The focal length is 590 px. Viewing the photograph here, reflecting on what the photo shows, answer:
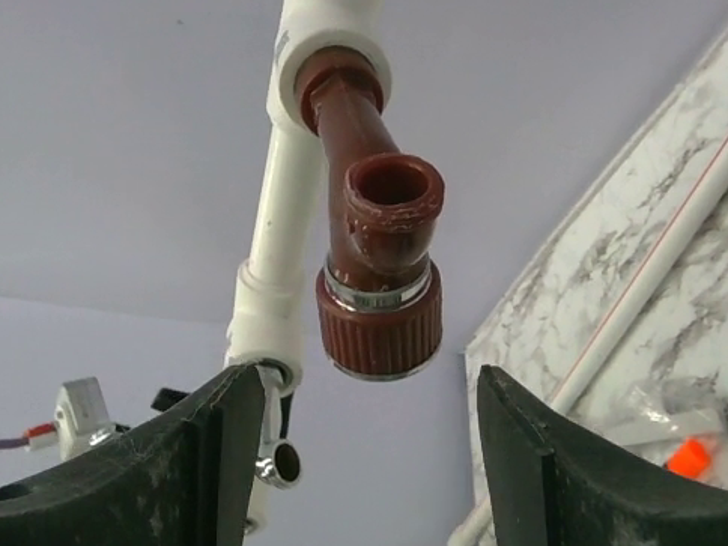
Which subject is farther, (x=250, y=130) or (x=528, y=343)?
(x=528, y=343)

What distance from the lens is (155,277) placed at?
0.906 m

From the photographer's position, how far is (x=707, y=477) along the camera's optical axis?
1.520ft

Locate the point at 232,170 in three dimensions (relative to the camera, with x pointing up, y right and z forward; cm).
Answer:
(12.2, -15.7, 72.0)

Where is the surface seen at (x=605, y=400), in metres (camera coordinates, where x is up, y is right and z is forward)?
(-0.138, 0.260, 0.617)

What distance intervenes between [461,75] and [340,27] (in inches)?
18.21

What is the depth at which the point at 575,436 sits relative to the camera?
0.306 feet

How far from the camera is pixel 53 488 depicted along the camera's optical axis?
0.077m

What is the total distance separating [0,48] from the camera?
586mm

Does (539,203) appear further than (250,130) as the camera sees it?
Yes

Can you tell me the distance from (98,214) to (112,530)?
30.97 inches

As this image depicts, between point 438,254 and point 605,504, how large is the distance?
806 millimetres

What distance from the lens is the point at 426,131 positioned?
67.6 cm

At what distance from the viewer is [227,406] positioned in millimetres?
118

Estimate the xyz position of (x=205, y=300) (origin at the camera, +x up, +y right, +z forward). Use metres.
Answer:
(-0.044, -0.255, 0.960)

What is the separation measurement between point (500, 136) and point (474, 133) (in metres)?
0.030

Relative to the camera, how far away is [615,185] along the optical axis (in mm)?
676

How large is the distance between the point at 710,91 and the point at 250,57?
17.47 inches

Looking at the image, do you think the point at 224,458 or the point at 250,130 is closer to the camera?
the point at 224,458

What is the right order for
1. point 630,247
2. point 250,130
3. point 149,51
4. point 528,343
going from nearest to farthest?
point 149,51
point 630,247
point 250,130
point 528,343

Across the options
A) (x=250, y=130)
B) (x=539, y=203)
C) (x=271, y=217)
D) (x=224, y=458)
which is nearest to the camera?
(x=224, y=458)

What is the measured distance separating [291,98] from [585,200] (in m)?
0.624

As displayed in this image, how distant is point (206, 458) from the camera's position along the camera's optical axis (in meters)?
0.104
